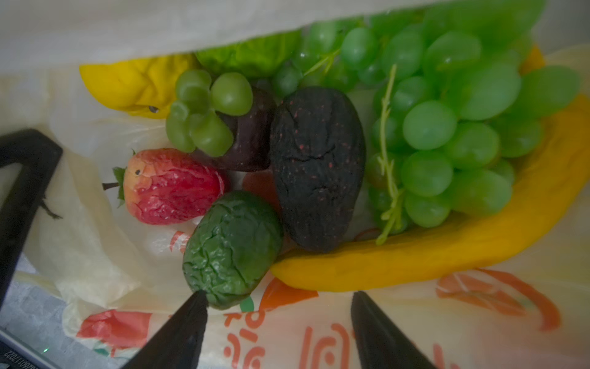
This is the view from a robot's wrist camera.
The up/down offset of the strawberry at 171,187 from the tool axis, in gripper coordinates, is 2.8 centimeters up.
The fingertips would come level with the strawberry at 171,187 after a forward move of 5.2 centimeters.
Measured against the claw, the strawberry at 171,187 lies left.
